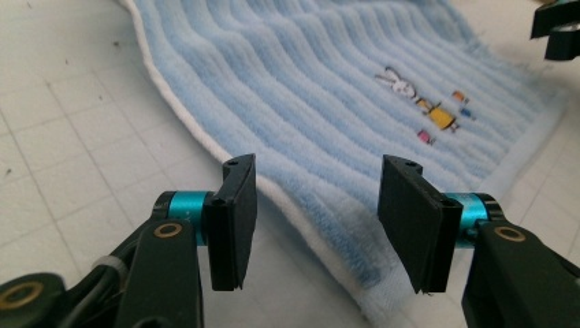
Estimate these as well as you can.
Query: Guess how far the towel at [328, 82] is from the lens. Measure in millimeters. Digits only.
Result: 185
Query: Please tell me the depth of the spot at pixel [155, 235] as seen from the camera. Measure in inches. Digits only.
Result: 2.5
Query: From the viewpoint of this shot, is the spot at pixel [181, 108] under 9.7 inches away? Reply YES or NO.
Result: YES
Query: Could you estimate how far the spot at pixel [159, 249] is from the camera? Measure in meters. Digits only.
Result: 0.061
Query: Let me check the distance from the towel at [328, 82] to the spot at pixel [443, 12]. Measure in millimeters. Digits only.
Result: 151
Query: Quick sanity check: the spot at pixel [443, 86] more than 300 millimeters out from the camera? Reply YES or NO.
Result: NO
